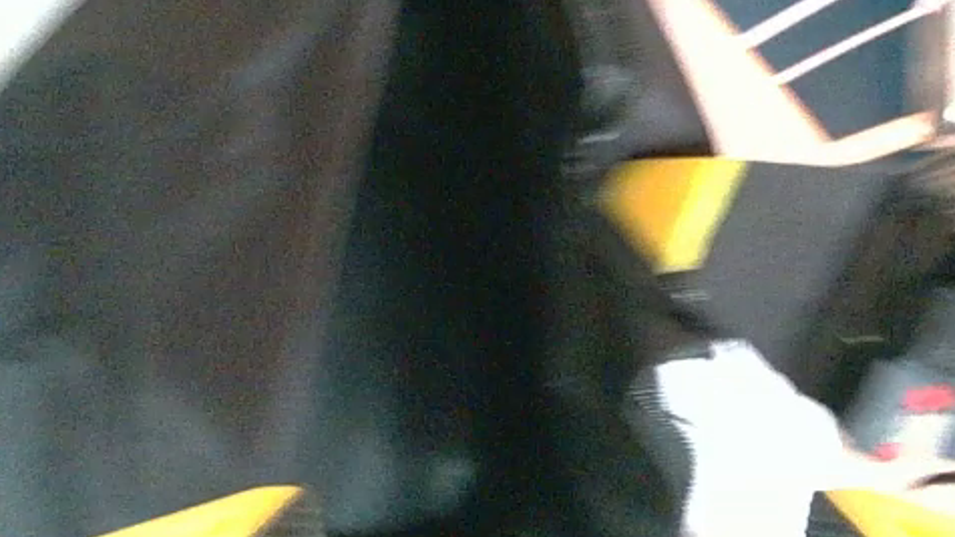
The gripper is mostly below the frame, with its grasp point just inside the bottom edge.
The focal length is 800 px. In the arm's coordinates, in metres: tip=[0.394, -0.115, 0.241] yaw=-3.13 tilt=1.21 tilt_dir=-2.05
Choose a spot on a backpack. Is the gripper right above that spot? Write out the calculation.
Backpack: at (376, 13)
Where the gripper would land: below the image
Error right in the image ≈ 0.003 m
Error up in the image ≈ 0.121 m
Image right, in the arm's axes = (cos(yaw), sin(yaw)) = (cos(-3.13), sin(-3.13)) = (-1.000, -0.012)
Image up, in the arm's axes = (-sin(yaw), cos(yaw)) = (0.012, -1.000)
Move = error right × image right + error up × image up = 0.003 × (-1.000, -0.012) + 0.121 × (0.012, -1.000) = (-0.002, -0.121) m
New position = tip + move = (0.394, -0.115) + (-0.002, -0.121) = (0.392, -0.236) m
Length of the move = √((-0.002)² + (-0.121)²) = 0.121 m
Lined up (within 0.02 m)? 0.121 ≥ 0.02, so no
